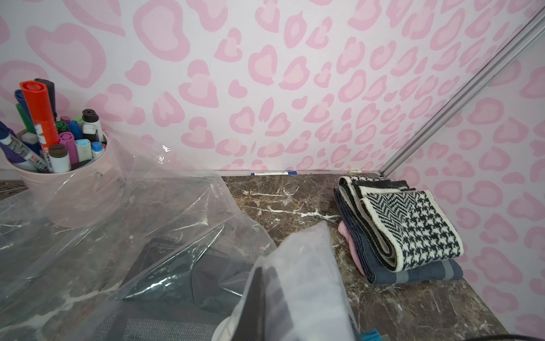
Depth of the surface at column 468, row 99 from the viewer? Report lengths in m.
Looks like 0.567 metres.
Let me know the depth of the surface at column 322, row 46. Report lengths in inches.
It's about 14.0 inches away.
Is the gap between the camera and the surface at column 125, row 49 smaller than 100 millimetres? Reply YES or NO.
NO
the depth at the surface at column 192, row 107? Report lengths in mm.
The camera is 352 millimetres from the surface at column 192, row 107.
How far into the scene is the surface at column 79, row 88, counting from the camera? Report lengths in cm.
Looks like 27.7 centimetres.
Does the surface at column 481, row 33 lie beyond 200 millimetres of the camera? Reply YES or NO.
YES
